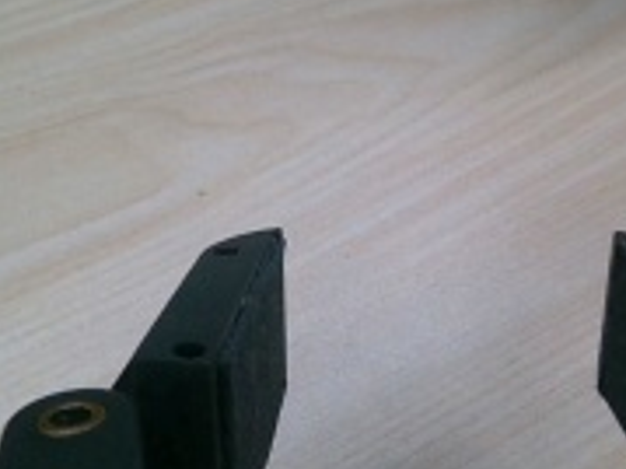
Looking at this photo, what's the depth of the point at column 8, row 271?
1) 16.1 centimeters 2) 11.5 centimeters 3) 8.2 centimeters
1
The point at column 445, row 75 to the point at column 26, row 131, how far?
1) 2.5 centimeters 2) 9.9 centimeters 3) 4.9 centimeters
2
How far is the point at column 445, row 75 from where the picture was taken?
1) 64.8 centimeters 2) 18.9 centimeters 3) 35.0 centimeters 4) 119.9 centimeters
2
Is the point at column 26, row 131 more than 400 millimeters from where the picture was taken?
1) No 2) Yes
1
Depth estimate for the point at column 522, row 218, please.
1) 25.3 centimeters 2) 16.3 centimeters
2
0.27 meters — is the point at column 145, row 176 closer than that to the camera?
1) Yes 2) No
1
